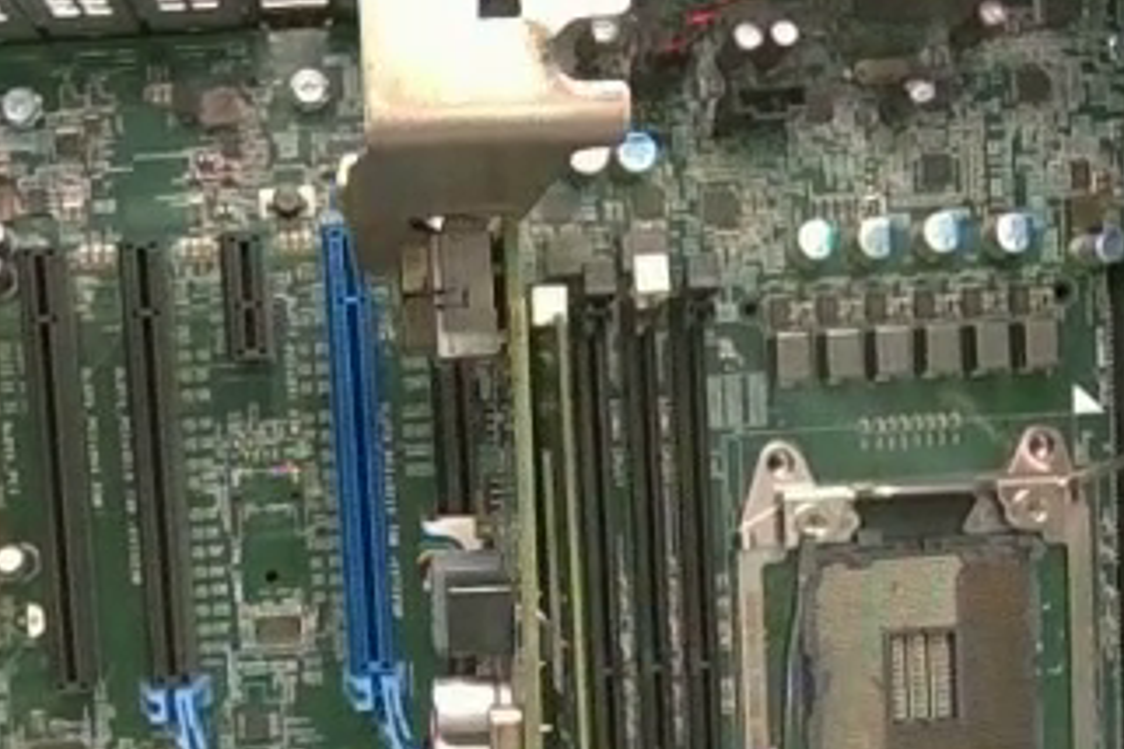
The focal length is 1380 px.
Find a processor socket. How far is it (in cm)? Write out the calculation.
Position in the image: (915, 673)
Opposite edges: (739, 685), (1093, 666)
Size in the image = sqrt((1093 - 739)**2 + (685 - 666)**2) = 355 px
Real size ~ 7.6 cm
Depth = focal length * real size / size in the image = 1380 * 7.6 / 355 = 29.5 cm
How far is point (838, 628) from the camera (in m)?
0.288
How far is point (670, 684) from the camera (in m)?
0.288
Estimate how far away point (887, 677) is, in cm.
28.9
